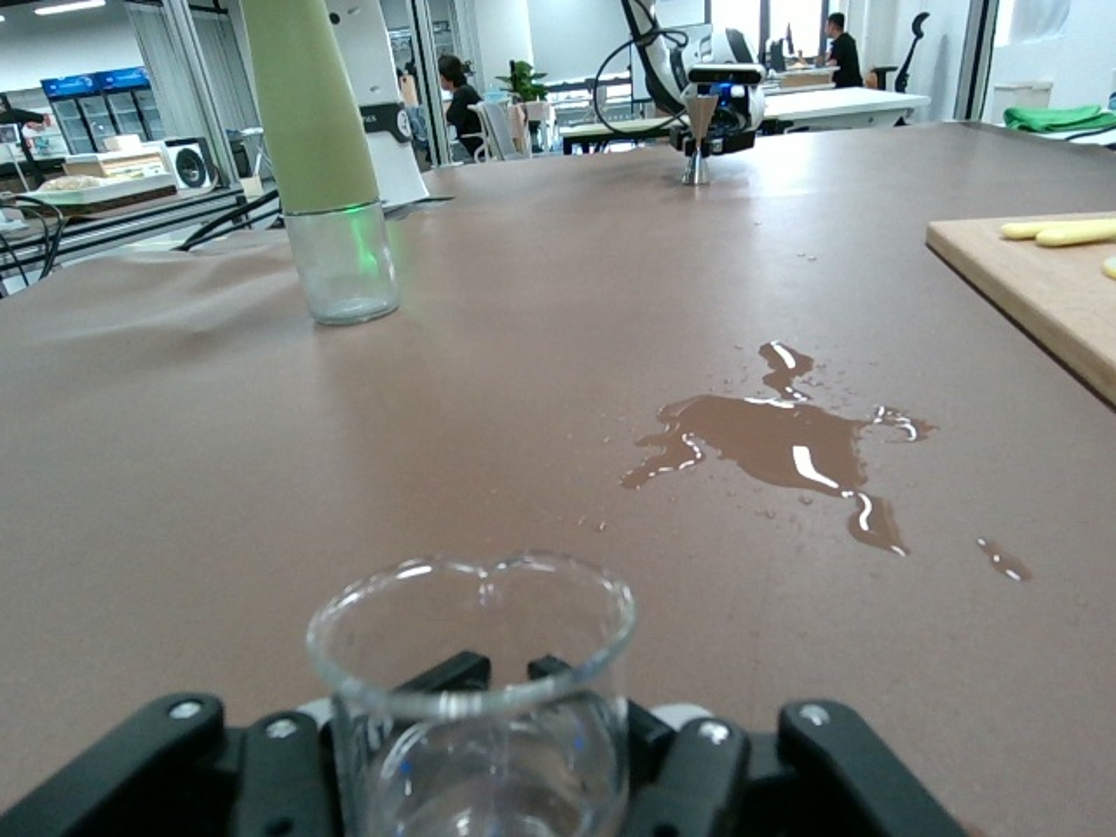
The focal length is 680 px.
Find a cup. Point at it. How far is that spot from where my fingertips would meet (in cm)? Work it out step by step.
Where the fingertips would meet: at (517, 667), depth ≈ 16.4 cm
Cup: at (520, 757), depth ≈ 10.7 cm
Forward = object depth - fingertip depth = 10.7 - 16.4 = -5.7 cm
Right of the fingertips ≈ 0.4 cm
Down from the fingertips ≈ -0.6 cm
Straight-line distance = sqrt(forward^2 + right^2 + down^2) = sqrt((-5.7)^2 + 0.4^2 + (-0.6)^2) = 5.7 cm
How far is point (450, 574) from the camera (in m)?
0.19
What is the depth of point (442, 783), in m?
0.10
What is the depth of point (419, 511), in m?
0.27
